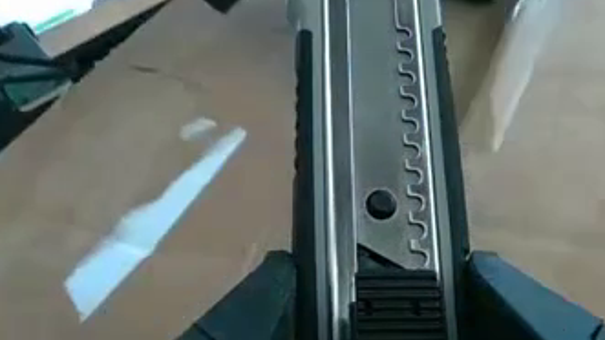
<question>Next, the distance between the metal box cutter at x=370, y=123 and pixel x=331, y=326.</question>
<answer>approx. 3.7 centimetres</answer>
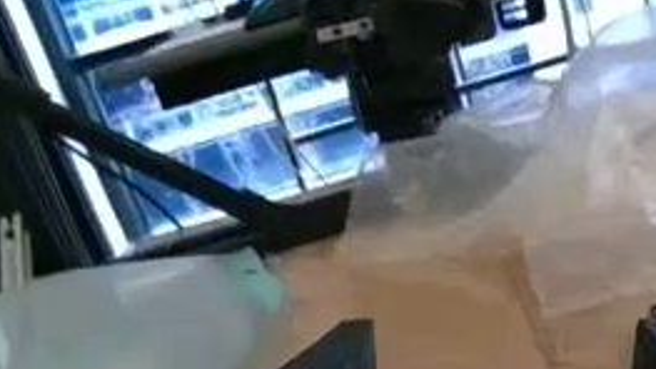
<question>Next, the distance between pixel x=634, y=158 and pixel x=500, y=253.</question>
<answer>approx. 13.3 centimetres</answer>
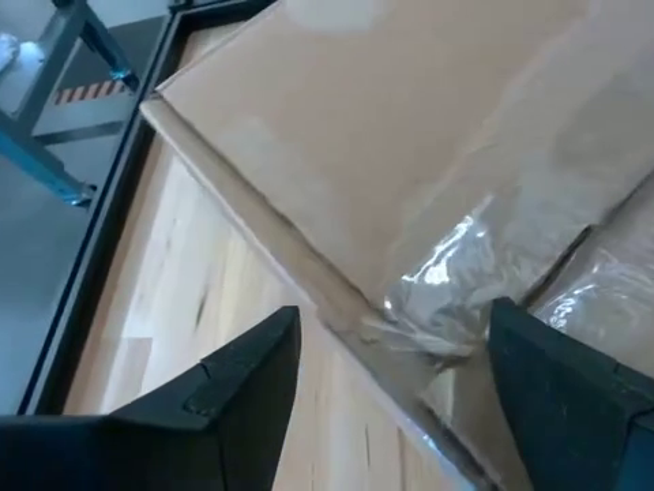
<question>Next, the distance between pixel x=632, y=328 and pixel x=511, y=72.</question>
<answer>approx. 9.9 centimetres</answer>
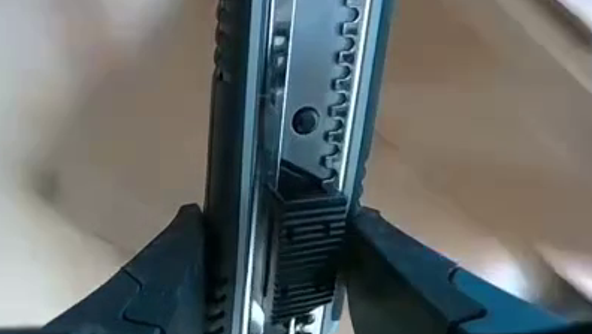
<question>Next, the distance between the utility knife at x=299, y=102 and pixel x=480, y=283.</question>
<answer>approx. 4.1 centimetres</answer>
